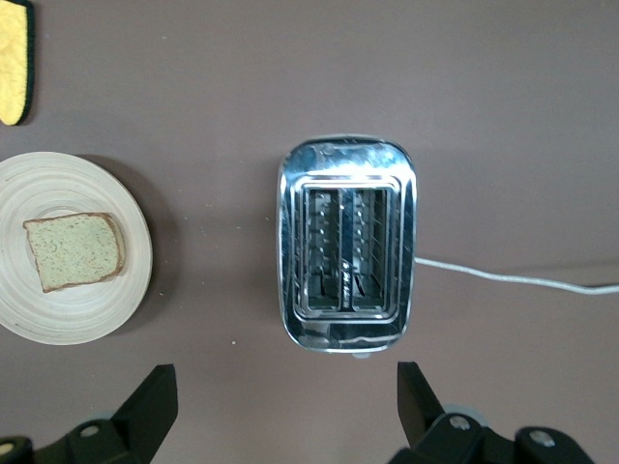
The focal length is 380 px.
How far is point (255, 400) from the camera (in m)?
0.648
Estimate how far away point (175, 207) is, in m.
0.600
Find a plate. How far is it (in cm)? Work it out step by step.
Location: (44, 184)
Edges: (75, 157), (75, 343)
Size in the image = 343 - 157 = 186 px
True size ≈ 29.7 cm
Distance = focal length × true size / size in the image = 380 × 29.7 / 186 = 60.7 cm
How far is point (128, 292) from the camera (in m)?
0.589
